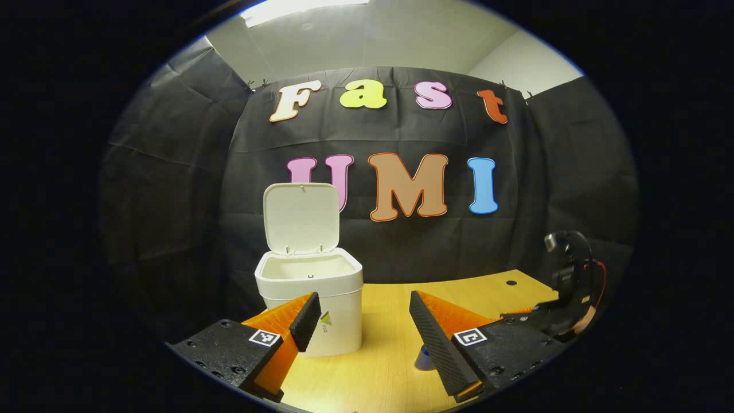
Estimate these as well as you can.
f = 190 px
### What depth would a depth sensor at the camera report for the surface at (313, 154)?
71.8 cm

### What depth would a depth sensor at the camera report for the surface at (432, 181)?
67.6 cm

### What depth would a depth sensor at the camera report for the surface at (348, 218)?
72.3 cm

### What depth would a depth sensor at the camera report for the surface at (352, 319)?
28.7 cm

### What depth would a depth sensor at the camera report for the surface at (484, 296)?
50.1 cm

